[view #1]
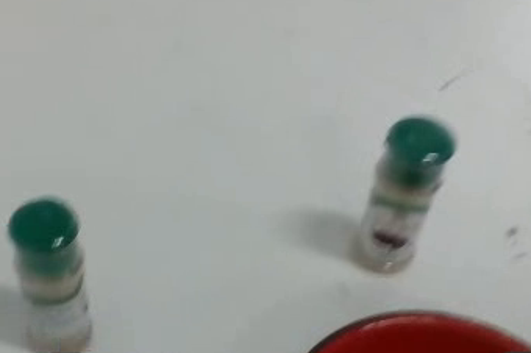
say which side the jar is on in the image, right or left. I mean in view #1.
right

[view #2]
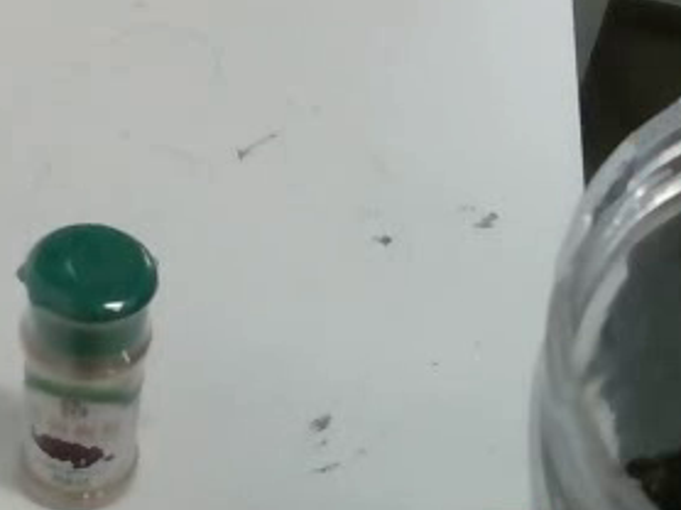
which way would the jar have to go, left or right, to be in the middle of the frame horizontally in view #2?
right

